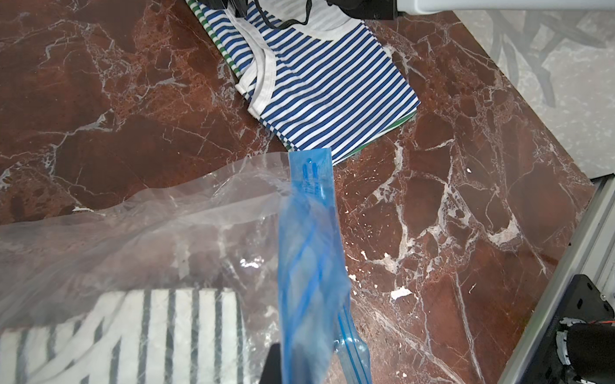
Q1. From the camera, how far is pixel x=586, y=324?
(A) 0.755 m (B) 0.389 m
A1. (B)

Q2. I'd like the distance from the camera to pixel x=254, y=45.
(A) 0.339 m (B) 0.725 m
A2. (A)

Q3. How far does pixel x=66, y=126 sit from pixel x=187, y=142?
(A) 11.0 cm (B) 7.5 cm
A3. (A)

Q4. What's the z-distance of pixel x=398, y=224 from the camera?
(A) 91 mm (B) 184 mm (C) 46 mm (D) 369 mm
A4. (D)

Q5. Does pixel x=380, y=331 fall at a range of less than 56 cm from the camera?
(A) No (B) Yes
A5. (B)

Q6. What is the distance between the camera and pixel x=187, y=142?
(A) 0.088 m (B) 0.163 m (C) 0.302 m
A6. (C)

